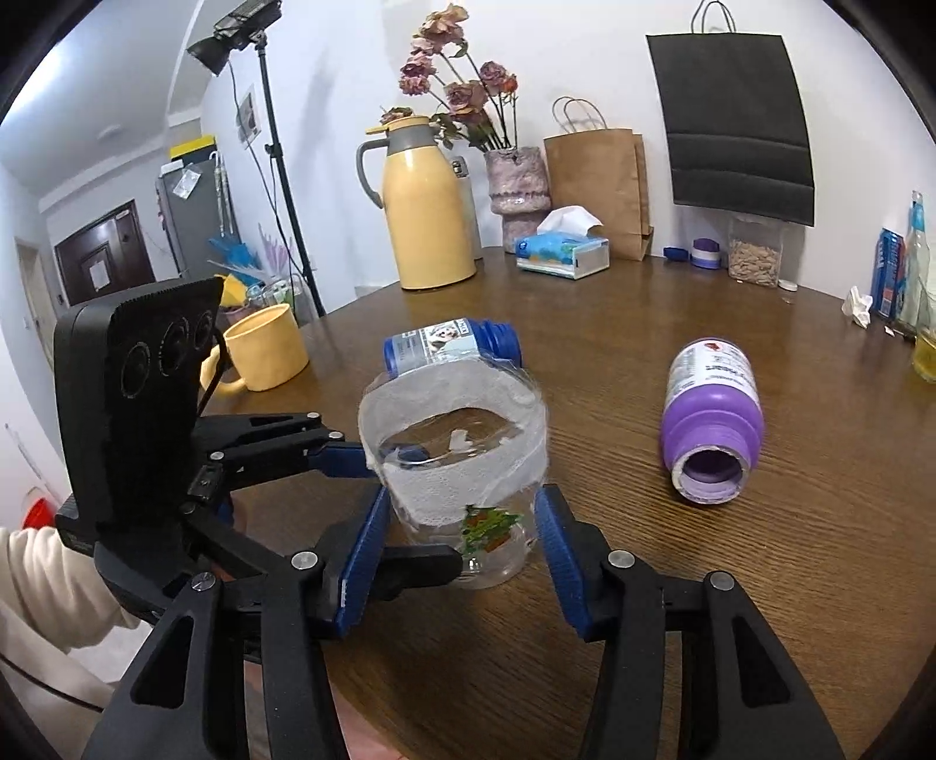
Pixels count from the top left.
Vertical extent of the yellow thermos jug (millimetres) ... 286
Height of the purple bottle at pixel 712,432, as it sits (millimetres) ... 63
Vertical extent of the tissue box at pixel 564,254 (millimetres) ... 62
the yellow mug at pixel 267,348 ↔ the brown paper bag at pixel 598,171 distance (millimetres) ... 642
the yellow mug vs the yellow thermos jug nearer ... yellow mug
